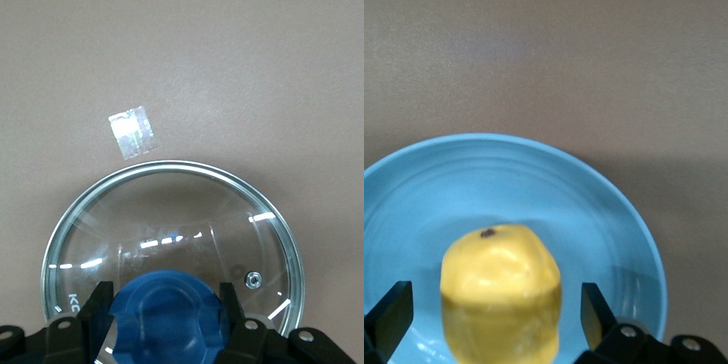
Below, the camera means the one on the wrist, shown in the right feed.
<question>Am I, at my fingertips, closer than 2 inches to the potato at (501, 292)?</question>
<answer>yes</answer>
